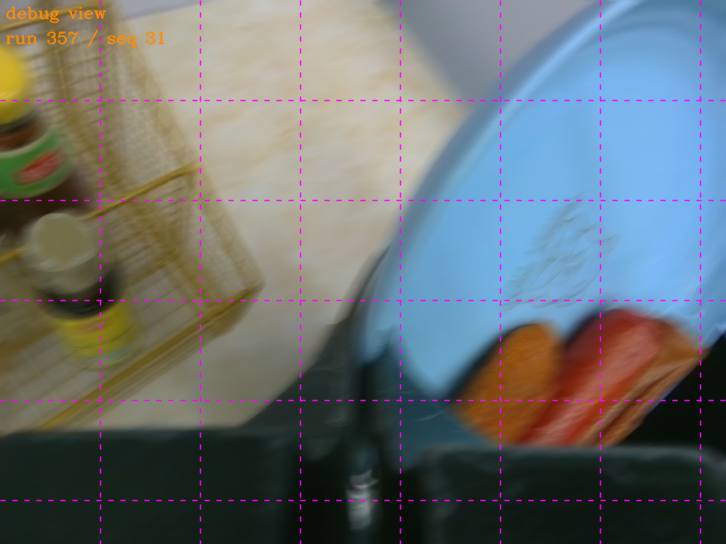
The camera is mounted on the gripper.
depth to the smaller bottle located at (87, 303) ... 249 mm.
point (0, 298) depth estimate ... 268 mm.
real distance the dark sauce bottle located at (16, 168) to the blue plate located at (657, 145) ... 258 mm.
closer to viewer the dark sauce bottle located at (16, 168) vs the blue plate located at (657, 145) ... The blue plate.
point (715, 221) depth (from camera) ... 208 mm.
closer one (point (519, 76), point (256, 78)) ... Point (519, 76).
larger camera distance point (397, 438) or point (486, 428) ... Point (486, 428).
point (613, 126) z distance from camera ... 155 mm.
